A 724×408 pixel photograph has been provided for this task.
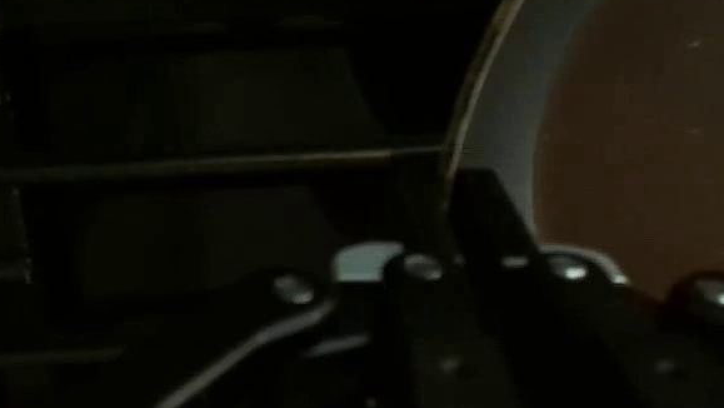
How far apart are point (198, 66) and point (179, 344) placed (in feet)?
0.468

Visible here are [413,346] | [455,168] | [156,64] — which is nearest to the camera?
[413,346]

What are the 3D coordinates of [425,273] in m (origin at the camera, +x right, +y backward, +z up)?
(0.009, -0.129, -0.009)

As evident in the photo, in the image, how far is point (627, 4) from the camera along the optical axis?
0.180 metres

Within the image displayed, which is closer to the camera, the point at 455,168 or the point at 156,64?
the point at 455,168

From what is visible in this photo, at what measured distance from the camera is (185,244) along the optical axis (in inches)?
10.55

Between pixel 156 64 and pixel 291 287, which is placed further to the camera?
pixel 156 64

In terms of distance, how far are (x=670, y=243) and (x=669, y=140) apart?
23 mm

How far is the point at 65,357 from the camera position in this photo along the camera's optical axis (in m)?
0.248

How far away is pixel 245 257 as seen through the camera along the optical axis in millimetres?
271

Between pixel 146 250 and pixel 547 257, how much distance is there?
0.526 ft

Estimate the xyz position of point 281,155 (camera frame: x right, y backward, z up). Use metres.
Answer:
(-0.021, -0.232, 0.012)

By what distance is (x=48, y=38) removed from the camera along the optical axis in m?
0.228

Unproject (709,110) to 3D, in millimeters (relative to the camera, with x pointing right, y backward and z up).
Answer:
(69, -191, 19)

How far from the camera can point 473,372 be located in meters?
0.100

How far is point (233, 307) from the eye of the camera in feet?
0.386

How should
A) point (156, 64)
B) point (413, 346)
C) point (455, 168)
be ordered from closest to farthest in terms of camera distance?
point (413, 346), point (455, 168), point (156, 64)

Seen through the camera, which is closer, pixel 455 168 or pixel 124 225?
pixel 455 168

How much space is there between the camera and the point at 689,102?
190 millimetres

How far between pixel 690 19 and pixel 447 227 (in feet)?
0.238

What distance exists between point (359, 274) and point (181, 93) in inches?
4.79

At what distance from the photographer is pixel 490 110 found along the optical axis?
178mm
